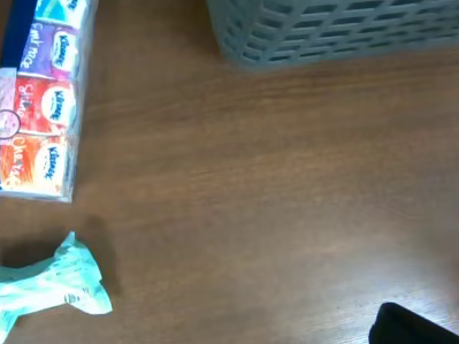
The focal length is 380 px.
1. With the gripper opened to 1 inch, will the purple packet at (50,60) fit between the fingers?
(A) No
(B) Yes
A
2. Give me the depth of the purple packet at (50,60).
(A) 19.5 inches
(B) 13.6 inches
B
